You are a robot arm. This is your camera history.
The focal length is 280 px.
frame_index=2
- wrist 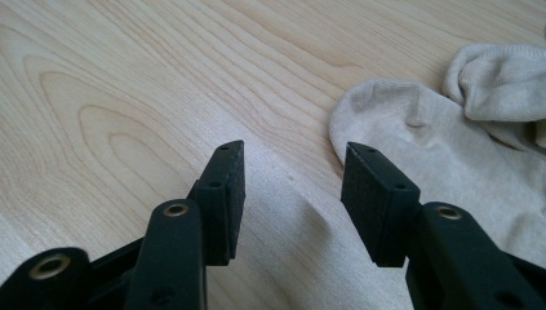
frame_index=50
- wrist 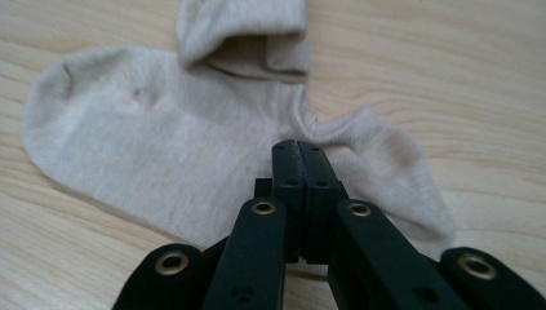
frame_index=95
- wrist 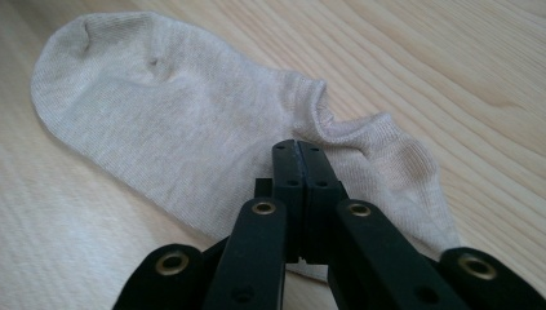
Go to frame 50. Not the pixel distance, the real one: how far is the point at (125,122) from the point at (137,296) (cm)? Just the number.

9.6

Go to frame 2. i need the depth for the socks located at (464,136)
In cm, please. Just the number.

14.9

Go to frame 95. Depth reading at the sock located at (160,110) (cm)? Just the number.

10.1

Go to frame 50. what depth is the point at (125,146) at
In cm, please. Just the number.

12.1

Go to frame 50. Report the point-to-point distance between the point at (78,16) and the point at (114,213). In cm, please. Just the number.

12.6

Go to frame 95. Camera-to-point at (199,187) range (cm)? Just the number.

9.0

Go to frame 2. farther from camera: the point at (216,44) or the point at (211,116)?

point at (216,44)

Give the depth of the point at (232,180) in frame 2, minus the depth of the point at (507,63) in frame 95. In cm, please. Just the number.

-7.9

